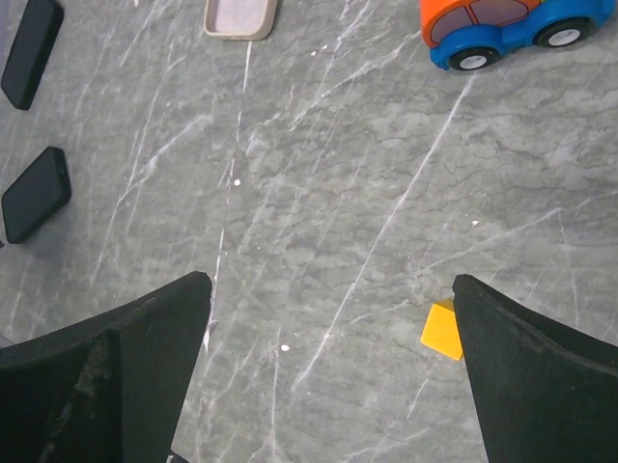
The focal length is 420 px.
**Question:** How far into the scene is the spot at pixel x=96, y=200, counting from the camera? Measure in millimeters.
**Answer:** 492 mm

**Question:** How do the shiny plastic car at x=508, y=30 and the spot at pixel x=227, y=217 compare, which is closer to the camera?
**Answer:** the shiny plastic car at x=508, y=30

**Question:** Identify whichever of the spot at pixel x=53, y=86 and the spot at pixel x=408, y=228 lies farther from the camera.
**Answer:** the spot at pixel x=53, y=86

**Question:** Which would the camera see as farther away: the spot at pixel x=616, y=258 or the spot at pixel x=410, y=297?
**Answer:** the spot at pixel x=410, y=297

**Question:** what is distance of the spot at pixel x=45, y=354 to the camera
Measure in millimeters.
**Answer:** 79 mm

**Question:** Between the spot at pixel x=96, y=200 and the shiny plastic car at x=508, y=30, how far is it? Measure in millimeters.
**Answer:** 448 mm

